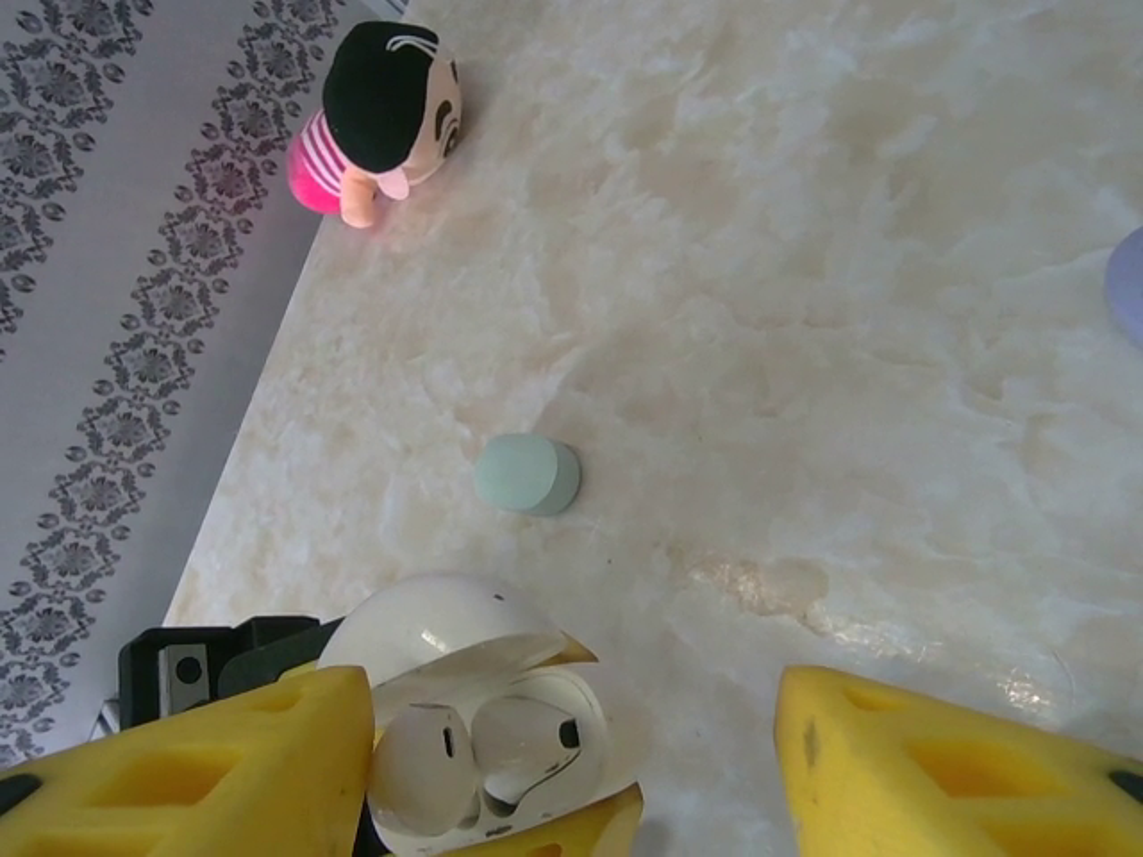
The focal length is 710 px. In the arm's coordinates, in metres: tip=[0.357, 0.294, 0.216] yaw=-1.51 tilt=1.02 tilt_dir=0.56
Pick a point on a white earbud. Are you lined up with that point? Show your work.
White earbud: at (422, 775)
Going straight down, the gripper lands at: (938, 713)
Gap right in the image ~ -0.021 m
Gap up in the image ~ -0.010 m
Image right, in the arm's axes = (cos(yaw), sin(yaw)) = (cos(-1.51), sin(-1.51)) = (0.061, -0.998)
Image up, in the arm's axes = (-sin(yaw), cos(yaw)) = (0.998, 0.061)
Move = gap right * image right + gap up * image up = -0.021 * (0.061, -0.998) + (-0.010) * (0.998, 0.061) = (-0.011, 0.020) m
Goal = tip + move = (0.357, 0.294) + (-0.011, 0.020) = (0.346, 0.314) m
Length of the move = sqrt((-0.011)**2 + 0.020**2) = 0.023 m
Lined up (within 0.02 m)? 0.023 >= 0.02, so no
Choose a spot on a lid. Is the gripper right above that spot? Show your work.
Lid: at (434, 611)
Going straight down, the gripper lands at: (938, 713)
Gap right in the image ~ -0.031 m
Gap up in the image ~ 0.015 m
Image right, in the arm's axes = (cos(yaw), sin(yaw)) = (cos(-1.51), sin(-1.51)) = (0.061, -0.998)
Image up, in the arm's axes = (-sin(yaw), cos(yaw)) = (0.998, 0.061)
Move = gap right * image right + gap up * image up = -0.031 * (0.061, -0.998) + 0.015 * (0.998, 0.061) = (0.013, 0.032) m
Goal = tip + move = (0.357, 0.294) + (0.013, 0.032) = (0.370, 0.326) m
Length of the move = sqrt(0.013**2 + 0.032**2) = 0.035 m
Lined up (within 0.02 m)? 0.035 >= 0.02, so no
